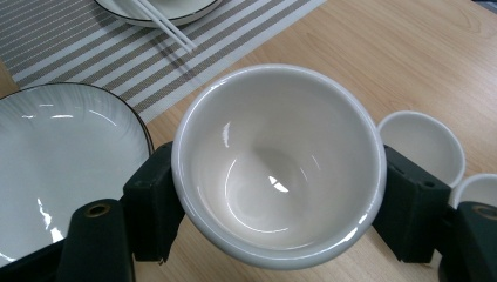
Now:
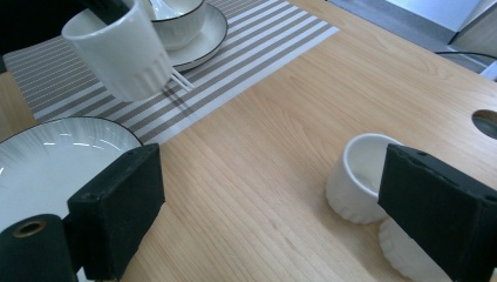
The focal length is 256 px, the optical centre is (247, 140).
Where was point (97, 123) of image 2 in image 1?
[85, 91]
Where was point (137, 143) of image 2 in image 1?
[132, 115]
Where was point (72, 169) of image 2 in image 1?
[61, 144]
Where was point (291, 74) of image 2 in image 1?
[308, 30]
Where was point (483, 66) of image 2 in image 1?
out of view
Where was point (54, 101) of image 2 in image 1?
[34, 61]
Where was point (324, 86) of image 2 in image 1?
[345, 45]
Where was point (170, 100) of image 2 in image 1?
[168, 61]
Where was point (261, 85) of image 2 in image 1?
[273, 43]
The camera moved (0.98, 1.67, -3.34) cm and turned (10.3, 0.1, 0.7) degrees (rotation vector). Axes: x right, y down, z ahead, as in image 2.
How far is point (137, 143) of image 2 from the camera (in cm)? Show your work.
Same point in image 1: (132, 115)
Lens distortion: small
Without the rotation = (132, 115) rotated by (-10.3, -0.1, -0.7) degrees = (132, 163)
Parallax in y = 163 - 143 = 20 px
Pixels from centre = 163 - 140 = 23 px
Depth = (focal length · move down - pixels from centre · move ahead) / parallax = (256 · 1.67 - 23 · (-3.34)) / 20 = (427.52 - (-76.82)) / 20 = 504.34 / 20 = 25.2 cm
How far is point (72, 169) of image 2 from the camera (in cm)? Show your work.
Same point in image 1: (61, 144)
Lens distortion: small
Without the rotation = (61, 144) rotated by (-10.3, -0.1, -0.7) degrees = (57, 193)
Parallax in y = 193 - 169 = 24 px
Pixels from centre = 193 - 140 = 53 px
Depth = (focal length · move down - pixels from centre · move ahead) / parallax = (256 · 1.67 - 53 · (-3.34)) / 24 = (427.52 - (-177.02)) / 24 = 604.54 / 24 = 25.2 cm
